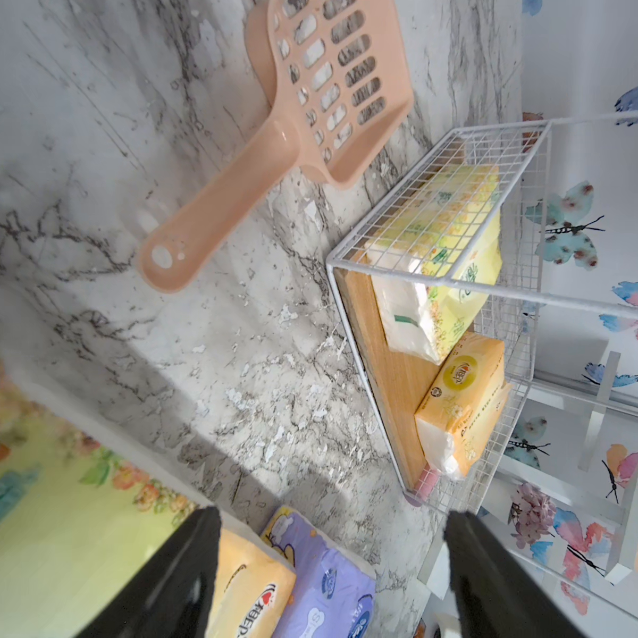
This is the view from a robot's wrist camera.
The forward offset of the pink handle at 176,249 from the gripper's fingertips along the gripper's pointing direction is 7.2 cm.
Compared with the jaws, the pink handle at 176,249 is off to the left.
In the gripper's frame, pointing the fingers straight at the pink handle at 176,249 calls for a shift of 5.9 cm left and 5.1 cm up.
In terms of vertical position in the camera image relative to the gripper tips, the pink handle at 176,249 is further up.
